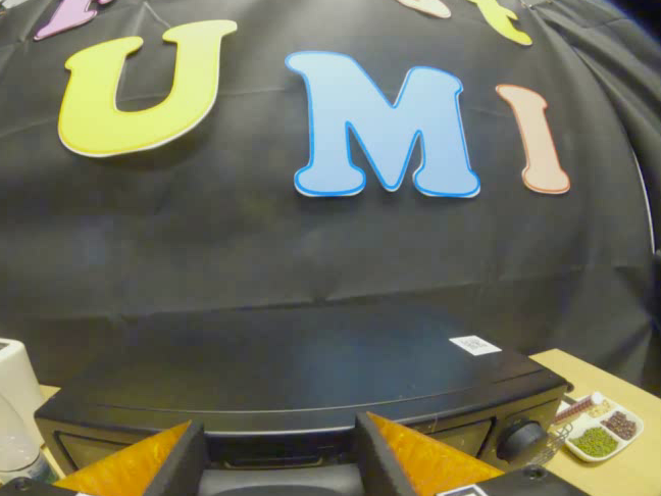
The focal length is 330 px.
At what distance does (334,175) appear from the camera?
20.21 inches

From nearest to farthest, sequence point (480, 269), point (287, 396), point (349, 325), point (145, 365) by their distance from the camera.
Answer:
point (287, 396), point (145, 365), point (349, 325), point (480, 269)

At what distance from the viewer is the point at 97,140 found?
409mm

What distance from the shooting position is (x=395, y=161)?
0.538 meters

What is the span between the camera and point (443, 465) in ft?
0.281

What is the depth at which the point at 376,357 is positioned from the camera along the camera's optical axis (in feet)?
0.739

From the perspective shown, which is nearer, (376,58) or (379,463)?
(379,463)

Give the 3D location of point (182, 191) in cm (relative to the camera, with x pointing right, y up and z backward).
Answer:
(-22.3, 10.4, -45.7)

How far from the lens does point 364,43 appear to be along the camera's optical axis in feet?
1.782

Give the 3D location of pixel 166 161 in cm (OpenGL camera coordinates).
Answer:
(-24.8, 16.1, -44.9)

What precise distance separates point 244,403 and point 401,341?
149 mm

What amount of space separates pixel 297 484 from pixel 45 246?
55.7 cm

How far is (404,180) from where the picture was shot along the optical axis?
0.541 meters

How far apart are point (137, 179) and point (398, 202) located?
0.425 m

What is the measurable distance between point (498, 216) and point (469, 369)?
1.599ft

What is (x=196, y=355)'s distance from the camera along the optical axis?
22.1 centimetres

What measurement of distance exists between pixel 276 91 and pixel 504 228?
508 mm

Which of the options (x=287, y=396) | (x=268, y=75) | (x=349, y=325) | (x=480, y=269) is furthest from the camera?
(x=480, y=269)

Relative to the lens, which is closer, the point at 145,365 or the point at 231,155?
the point at 145,365

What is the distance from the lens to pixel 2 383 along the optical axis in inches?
8.17

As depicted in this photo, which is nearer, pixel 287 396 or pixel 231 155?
pixel 287 396

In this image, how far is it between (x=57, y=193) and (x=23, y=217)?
0.287 feet

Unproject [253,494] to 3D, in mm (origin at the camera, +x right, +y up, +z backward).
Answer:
(-25, -112, -93)
